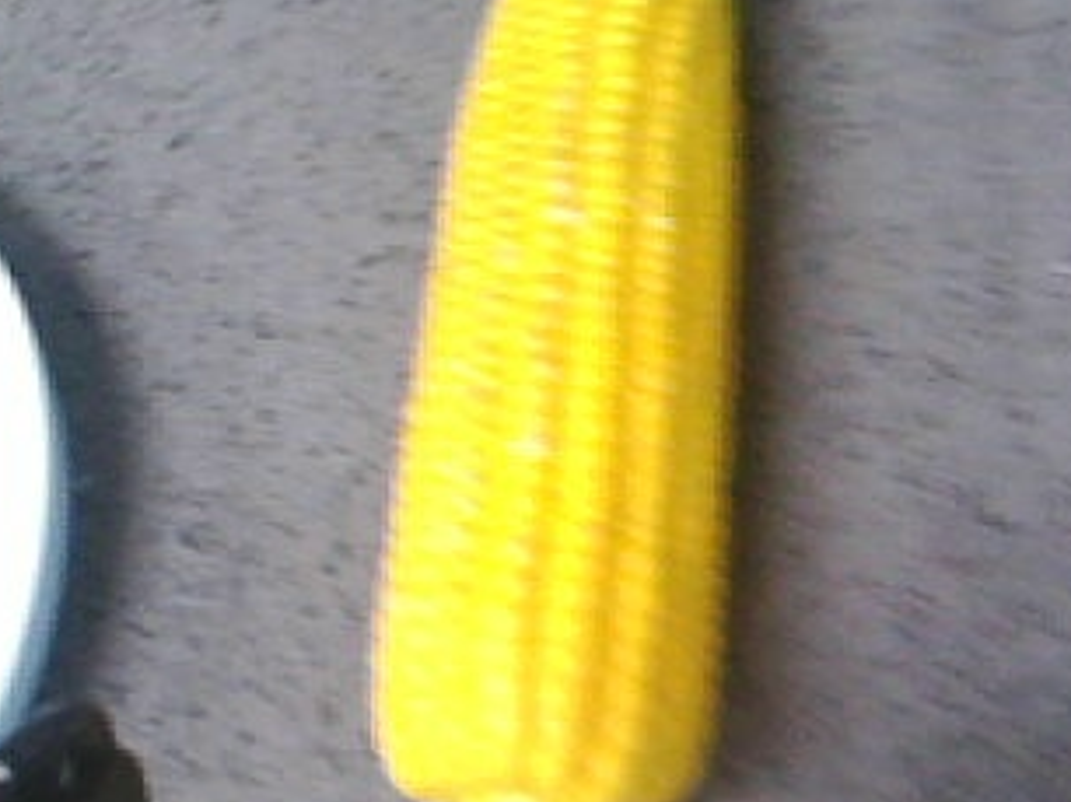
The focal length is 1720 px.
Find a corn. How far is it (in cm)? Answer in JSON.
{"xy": [547, 649], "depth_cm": 23.5}
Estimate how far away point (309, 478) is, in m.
0.307
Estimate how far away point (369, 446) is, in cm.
30.6
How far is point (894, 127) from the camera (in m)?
0.307
